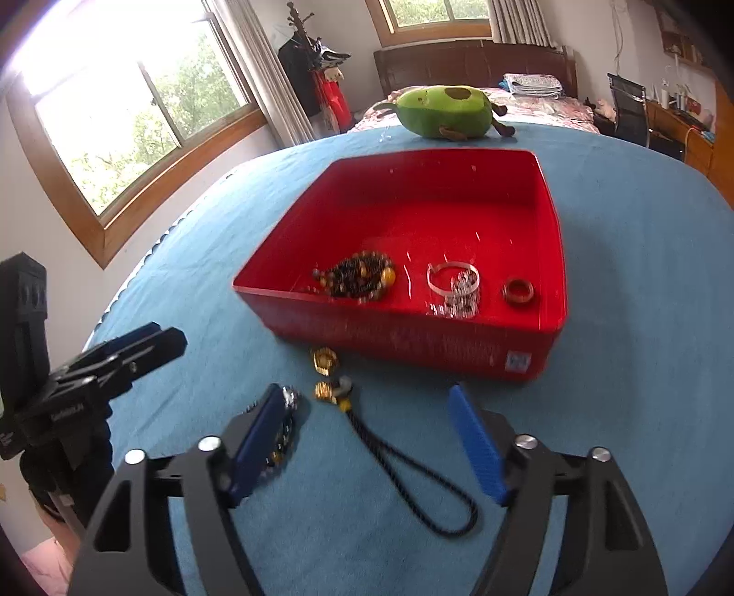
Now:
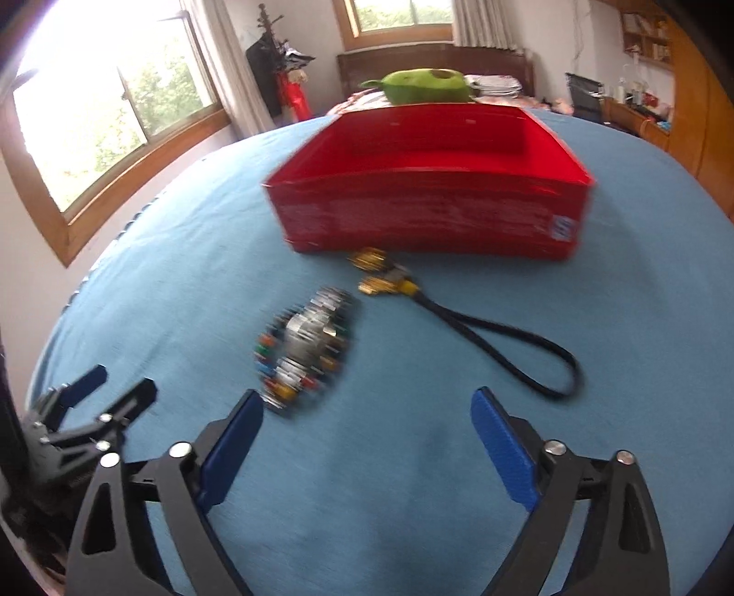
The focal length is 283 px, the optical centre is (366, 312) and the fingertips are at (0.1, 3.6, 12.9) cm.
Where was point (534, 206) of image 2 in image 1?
[483, 344]
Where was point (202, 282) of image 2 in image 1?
[200, 349]
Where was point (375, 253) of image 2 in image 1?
[329, 359]
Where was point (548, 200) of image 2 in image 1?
[501, 340]
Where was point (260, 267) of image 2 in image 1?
[244, 344]
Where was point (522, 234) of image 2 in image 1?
[472, 361]
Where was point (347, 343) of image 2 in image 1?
[290, 440]
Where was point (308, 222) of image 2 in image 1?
[277, 320]
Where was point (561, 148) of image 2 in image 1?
[557, 235]
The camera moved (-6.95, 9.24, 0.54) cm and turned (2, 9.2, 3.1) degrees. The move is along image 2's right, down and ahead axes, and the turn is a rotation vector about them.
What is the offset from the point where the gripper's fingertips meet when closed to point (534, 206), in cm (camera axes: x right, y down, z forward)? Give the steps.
In image 1: (483, 344)
Lens distortion: too large to triangulate
Estimated depth ≈ 15.7 cm
Right of the camera ≈ 11.4 cm
Down from the camera ≈ -7.2 cm
Offset = (right, down, depth) - fingertips = (11.4, -7.2, 15.7) - (0.1, 3.6, 12.9) = (11.3, -10.8, 2.8) cm
Between the fingers? no
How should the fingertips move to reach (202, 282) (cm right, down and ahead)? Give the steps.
In image 1: (200, 349)
Lens distortion: too large to triangulate
Estimated depth ≈ 25.2 cm
Right of the camera ≈ -16.7 cm
Down from the camera ≈ -3.1 cm
Offset = (right, down, depth) - fingertips = (-16.7, -3.1, 25.2) - (0.1, 3.6, 12.9) = (-16.8, -6.7, 12.3) cm
Between the fingers? no
